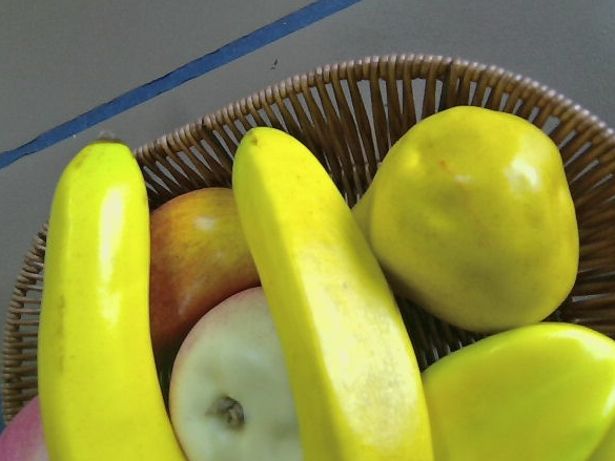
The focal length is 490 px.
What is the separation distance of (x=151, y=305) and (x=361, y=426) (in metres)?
0.107

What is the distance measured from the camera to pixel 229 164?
0.230 metres

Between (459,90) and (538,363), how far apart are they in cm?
10.1

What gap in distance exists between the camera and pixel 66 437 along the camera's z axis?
6.08 inches

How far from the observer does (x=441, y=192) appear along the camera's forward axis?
143mm

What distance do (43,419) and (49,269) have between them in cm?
5.1

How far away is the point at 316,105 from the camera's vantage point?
0.681 ft

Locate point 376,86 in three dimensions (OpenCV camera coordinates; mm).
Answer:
(28, -57, 195)

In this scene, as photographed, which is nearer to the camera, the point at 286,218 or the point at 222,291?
the point at 286,218

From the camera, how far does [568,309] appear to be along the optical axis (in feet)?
0.632

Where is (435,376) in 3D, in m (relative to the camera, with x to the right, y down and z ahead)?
(0.042, 0.048, 0.160)

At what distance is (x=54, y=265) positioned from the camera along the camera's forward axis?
170mm

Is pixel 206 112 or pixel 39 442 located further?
pixel 206 112

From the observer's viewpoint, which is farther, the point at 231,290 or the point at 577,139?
the point at 231,290

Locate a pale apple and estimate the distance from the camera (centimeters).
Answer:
(229, 409), 16.8 centimeters

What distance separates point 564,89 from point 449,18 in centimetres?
6.1

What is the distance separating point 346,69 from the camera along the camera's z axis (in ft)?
0.638

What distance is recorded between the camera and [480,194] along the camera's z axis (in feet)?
0.454
